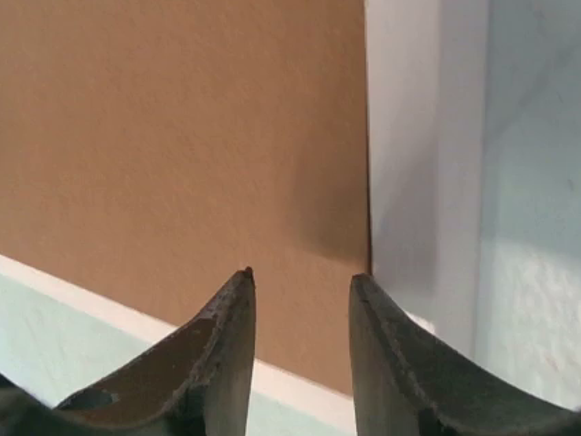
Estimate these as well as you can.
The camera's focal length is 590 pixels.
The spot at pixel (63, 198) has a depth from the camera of 236 millimetres.
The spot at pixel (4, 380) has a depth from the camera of 444 millimetres.
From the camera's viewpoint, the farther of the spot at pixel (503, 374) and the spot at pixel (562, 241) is the spot at pixel (503, 374).
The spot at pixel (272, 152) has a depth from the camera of 159 millimetres.
